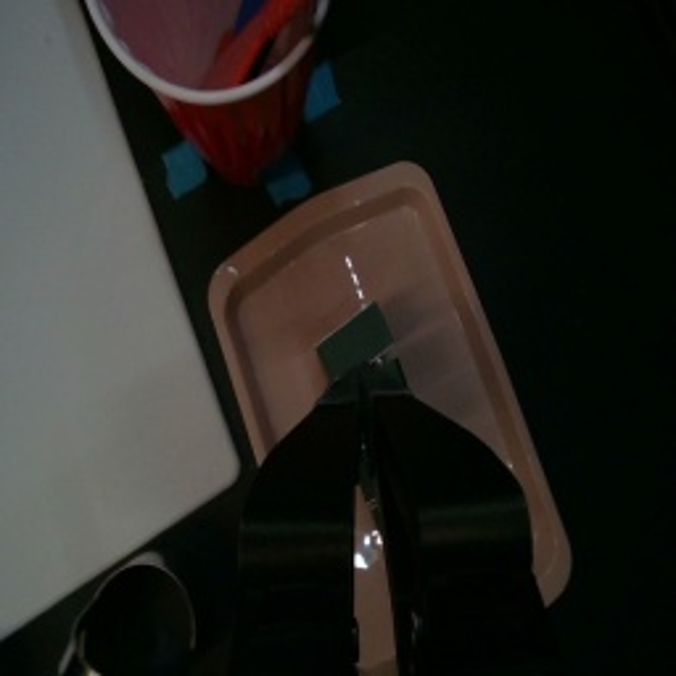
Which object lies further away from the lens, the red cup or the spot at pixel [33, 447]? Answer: The more distant is the spot at pixel [33, 447].
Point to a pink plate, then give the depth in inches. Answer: [439, 318], 10.4 inches
